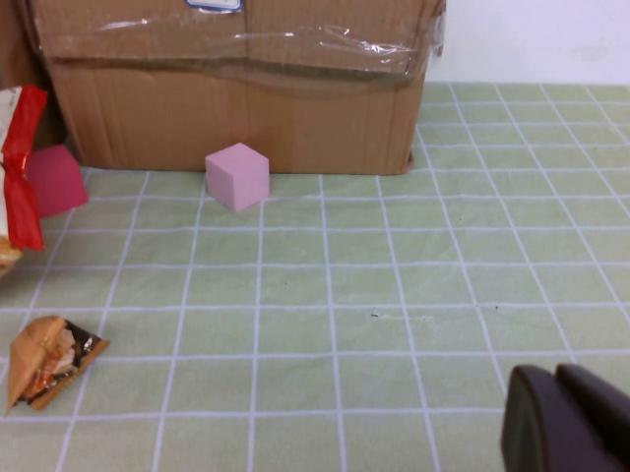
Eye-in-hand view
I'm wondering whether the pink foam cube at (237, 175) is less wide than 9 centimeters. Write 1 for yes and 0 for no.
1
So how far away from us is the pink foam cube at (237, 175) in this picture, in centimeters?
It's 49 centimeters away.
